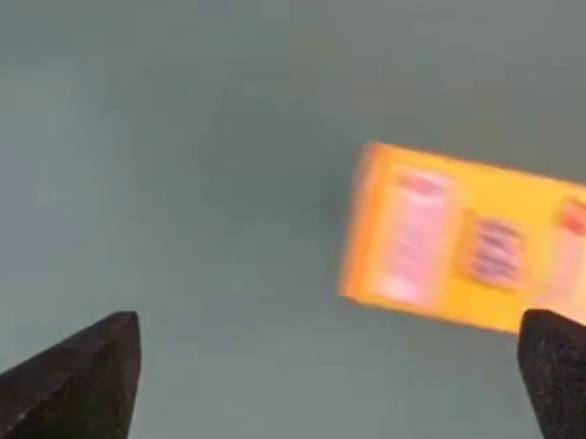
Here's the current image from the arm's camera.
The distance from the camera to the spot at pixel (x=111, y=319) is 101 millimeters.
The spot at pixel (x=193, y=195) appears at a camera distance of 246 millimeters.
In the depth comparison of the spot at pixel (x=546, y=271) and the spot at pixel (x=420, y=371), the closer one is the spot at pixel (x=546, y=271).
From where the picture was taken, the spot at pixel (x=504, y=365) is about 246 millimeters away.
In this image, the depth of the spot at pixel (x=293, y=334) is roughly 250 millimeters.
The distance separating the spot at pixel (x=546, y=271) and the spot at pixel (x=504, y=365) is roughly 88 millimeters.
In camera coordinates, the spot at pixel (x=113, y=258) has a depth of 251 millimeters.
